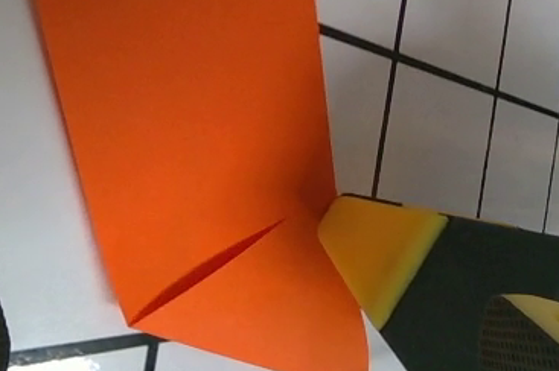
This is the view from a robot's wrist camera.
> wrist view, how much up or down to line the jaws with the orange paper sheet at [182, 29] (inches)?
up: 0.7 inches
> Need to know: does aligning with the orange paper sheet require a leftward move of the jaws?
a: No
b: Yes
b
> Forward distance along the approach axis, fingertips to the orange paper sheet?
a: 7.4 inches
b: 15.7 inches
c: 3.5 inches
c
